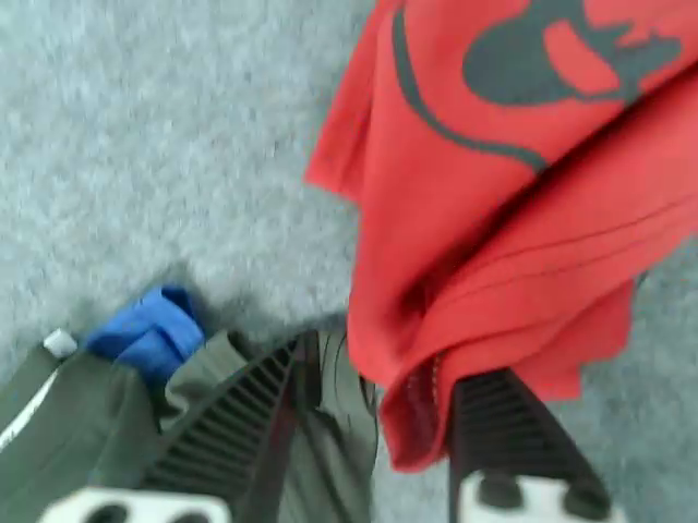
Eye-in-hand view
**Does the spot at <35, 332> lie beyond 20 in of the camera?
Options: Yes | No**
No

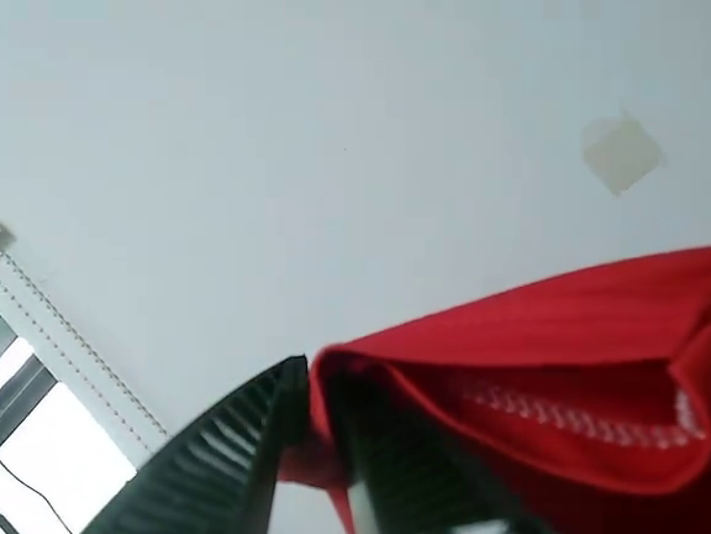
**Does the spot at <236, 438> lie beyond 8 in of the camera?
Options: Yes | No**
No

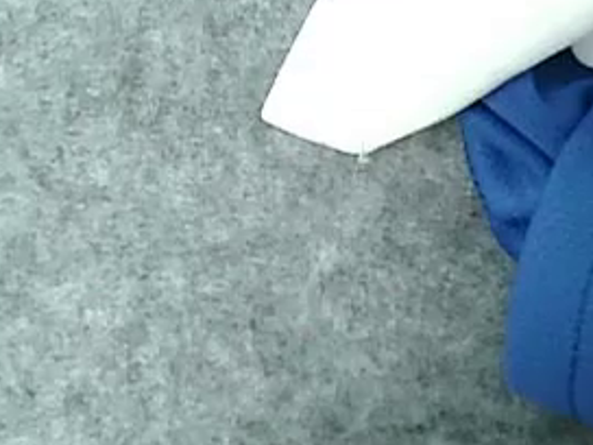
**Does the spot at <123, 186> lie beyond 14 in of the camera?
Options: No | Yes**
No

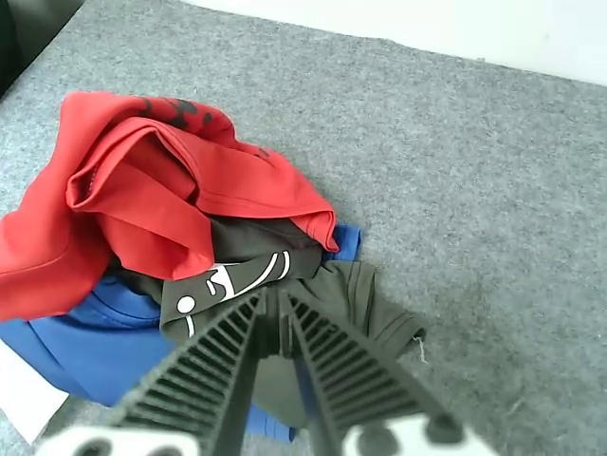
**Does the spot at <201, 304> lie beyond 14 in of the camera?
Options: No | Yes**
No

